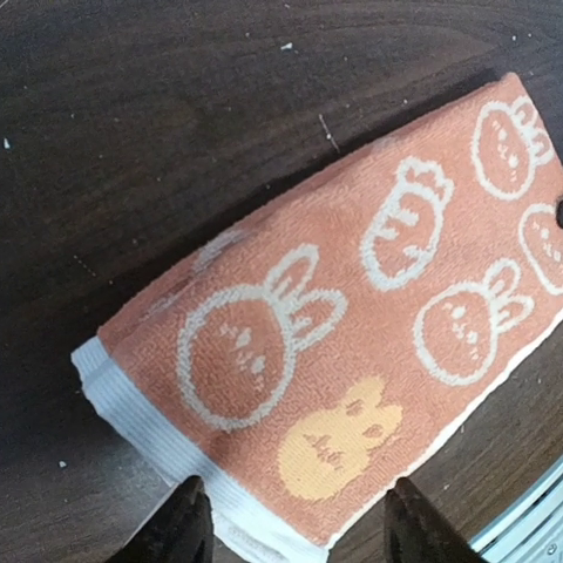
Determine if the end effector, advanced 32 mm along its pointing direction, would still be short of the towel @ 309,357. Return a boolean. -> True
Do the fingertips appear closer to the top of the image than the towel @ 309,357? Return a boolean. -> False
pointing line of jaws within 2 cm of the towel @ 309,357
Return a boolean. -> True
